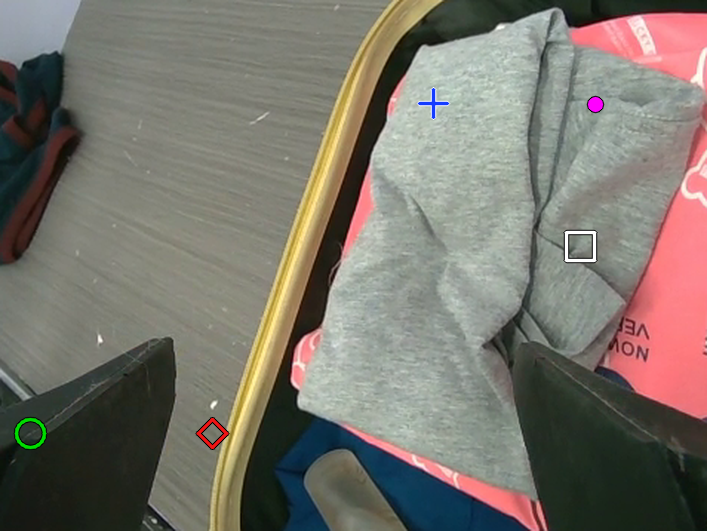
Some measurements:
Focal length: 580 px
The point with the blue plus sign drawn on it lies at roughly 29.1 centimeters from the camera.
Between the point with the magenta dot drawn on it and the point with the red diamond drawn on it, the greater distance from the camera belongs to the point with the red diamond drawn on it.
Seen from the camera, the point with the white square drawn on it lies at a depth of 25.7 centimeters.
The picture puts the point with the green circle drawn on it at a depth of 8.5 centimeters.
